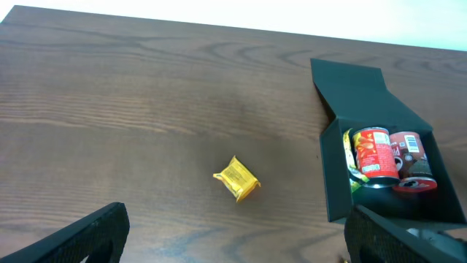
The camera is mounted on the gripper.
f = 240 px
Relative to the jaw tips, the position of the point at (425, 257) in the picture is lower.
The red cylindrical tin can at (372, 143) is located 441mm from the end effector's fingertips.
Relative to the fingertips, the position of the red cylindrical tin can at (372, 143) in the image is higher.
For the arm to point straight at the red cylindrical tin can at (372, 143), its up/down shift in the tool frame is 146mm down.
